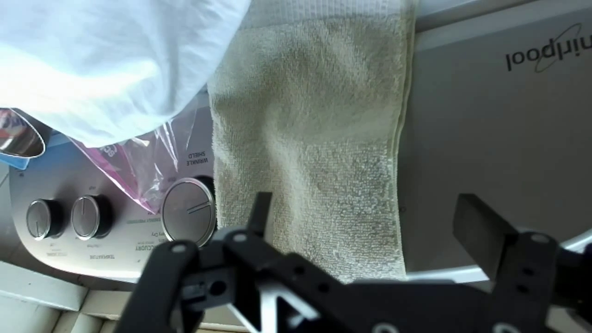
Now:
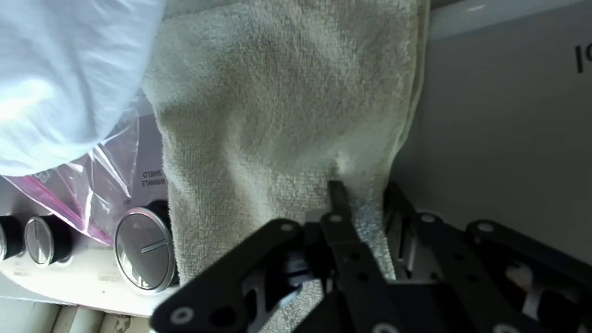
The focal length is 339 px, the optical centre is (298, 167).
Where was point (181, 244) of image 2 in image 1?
[222, 205]
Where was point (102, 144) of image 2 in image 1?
[169, 123]
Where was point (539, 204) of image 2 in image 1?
[488, 162]
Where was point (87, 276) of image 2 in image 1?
[123, 249]
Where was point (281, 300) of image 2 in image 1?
on the gripper
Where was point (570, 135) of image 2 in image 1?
[506, 115]
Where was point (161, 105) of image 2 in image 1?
[216, 96]
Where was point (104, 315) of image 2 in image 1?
[104, 321]
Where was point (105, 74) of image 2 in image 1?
[192, 64]
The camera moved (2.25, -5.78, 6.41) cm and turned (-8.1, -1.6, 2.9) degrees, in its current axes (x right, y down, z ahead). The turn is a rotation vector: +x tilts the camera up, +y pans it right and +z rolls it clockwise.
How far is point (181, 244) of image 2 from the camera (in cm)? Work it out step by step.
Match in image 1: (222, 205)
Lens distortion: small
Without the rotation = (222, 205) rotated by (8.1, 1.6, -2.9) degrees = (233, 160)
Parallax in y = 160 - 244 = -84 px
Pixels from centre = 160 - 167 = -7 px
Depth = (focal length * move down - pixels from centre * move ahead) / parallax = (339 * (-5.78) - (-7) * 6.41) / (-84) = (-1959.42 - (-44.87)) / (-84) = -1914.55 / (-84) = 22.8 cm
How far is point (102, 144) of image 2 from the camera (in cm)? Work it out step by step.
Match in image 1: (169, 123)
Lens distortion: small
Without the rotation = (169, 123) rotated by (8.1, 1.6, -2.9) degrees = (173, 80)
Parallax in x = 173 - 102 = 71 px
Pixels from centre = 173 - 298 = -125 px
Depth = (focal length * move right - pixels from centre * move ahead) / parallax = (339 * 2.25 - (-125) * 6.41) / 71 = (762.75 - (-801.25)) / 71 = 1564 / 71 = 22.0 cm
